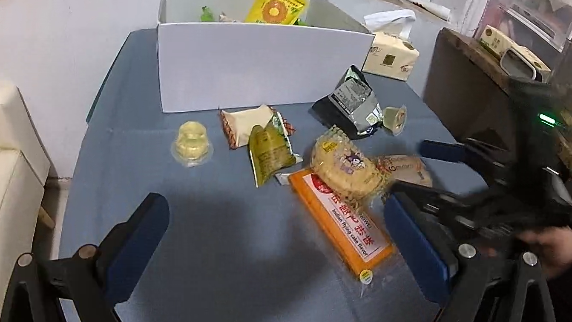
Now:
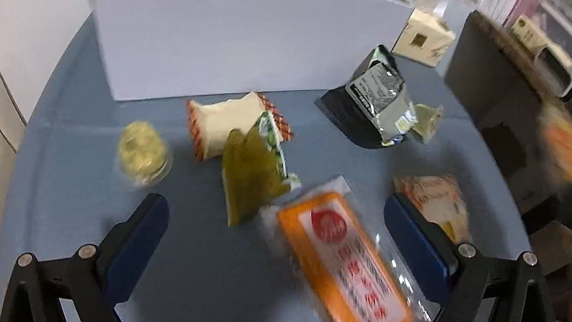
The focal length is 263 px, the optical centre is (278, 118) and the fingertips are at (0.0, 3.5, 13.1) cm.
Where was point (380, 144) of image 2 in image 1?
[356, 134]
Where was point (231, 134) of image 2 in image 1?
[253, 128]
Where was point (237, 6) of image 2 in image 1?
[253, 46]
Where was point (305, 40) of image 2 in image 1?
[298, 66]
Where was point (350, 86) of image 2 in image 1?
[331, 95]
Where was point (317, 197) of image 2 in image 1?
[315, 167]
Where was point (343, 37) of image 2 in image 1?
[324, 62]
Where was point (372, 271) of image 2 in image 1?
[359, 213]
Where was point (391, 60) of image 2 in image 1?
[361, 76]
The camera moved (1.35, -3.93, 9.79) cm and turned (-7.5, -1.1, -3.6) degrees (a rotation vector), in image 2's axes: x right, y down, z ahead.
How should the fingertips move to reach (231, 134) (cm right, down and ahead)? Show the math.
Same point in image 1: (253, 128)
Lens distortion: small
With the camera's turn undone = (253, 128) rotated by (7.5, 1.1, 3.6) degrees = (259, 92)
Parallax in y = 92 - 134 = -42 px
Pixels from centre = 92 - 118 = -26 px
Depth = (focal length · move down - pixels from centre · move ahead) / parallax = (263 · (-3.93) - (-26) · 9.79) / (-42) = (-1033.59 - (-254.54)) / (-42) = -779.05 / (-42) = 18.5 cm
Right of the camera = (x - centre x) · depth / focal length = (231 - 278) · 18.5 / 263 = -3.3 cm
Down from the camera = (y - centre y) · depth / focal length = (134 - 118) · 18.5 / 263 = 1.1 cm
From the fingertips = (right, down, depth) - fingertips = (-3.3, 1.1, 18.5) - (0.0, 3.5, 13.1) = (-3.3, -2.4, 5.4) cm
Would the fingertips close on that exact spot? no
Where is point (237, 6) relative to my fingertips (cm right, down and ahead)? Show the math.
Same point in image 1: (253, 46)
Lens distortion: too large to triangulate
Depth by eye ≈ 17.5 cm
Right of the camera ≈ -3.0 cm
Down from the camera ≈ -8.0 cm
From the fingertips = (right, down, depth) - fingertips = (-3.0, -8.0, 17.5) - (0.0, 3.5, 13.1) = (-3.0, -11.5, 4.4) cm
Would the fingertips close on that exact spot? no
